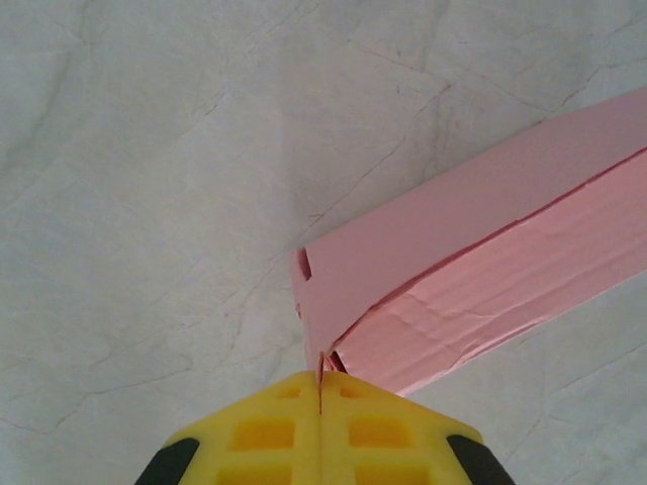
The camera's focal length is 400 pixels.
**Need depth of the surface at (71, 251) from the camera. (Unit: m) Roughly is fine. Digits only.**
0.21

**Estimate the true distance between the surface at (39, 266) and the surface at (348, 14). (Unit: m) Roughly is fine. Digits only.**
0.21

**More than 0.4 m between the camera and the surface at (39, 266)?**
no

**What's the camera depth reading for the surface at (432, 198)? (Unit: m) Roughly is fine. Digits only.**
0.21

**Determine whether the surface at (545, 456) or the surface at (348, 14) is closer to the camera.**
surface at (348, 14)

**What depth does the camera see the surface at (614, 380) at? (Unit: m) Roughly is fine. Digits only.**
0.23

**How far does the surface at (150, 116) lie from the point of view of this shot? (Unit: m) Roughly is fine. Digits only.**
0.21

